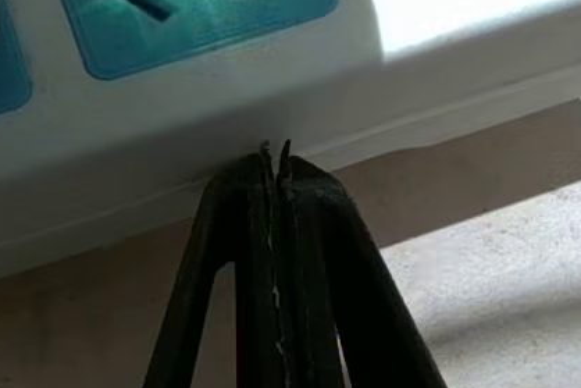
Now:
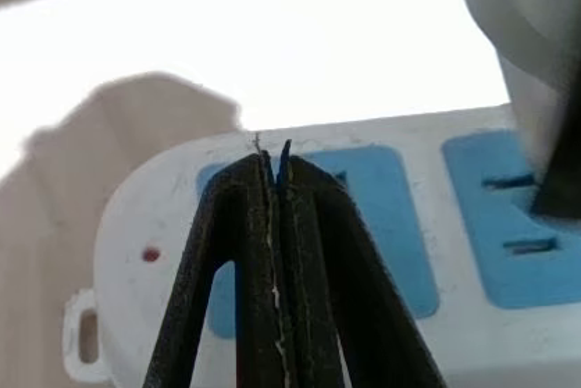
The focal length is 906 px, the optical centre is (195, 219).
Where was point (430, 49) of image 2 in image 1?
out of view
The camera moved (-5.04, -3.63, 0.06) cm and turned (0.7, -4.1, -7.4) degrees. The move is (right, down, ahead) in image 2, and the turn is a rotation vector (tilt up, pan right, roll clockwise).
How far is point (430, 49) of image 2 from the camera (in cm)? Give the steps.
Match in image 1: out of view, so can't triangulate
Depth ≈ 26.9 cm
